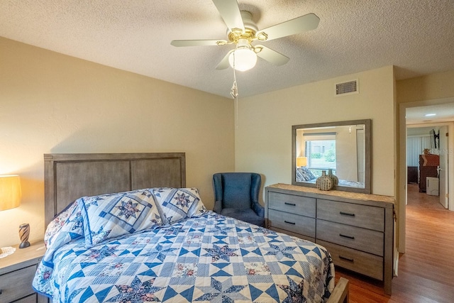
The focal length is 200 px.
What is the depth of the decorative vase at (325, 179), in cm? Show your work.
Edges: (324, 170), (324, 191)
Real span ≈ 27.1 cm
Apparent span = 191 - 170 = 21 px
Distance from the camera = focal length * real span / apparent span = 200 * 27.1 / 21 = 258.1 cm
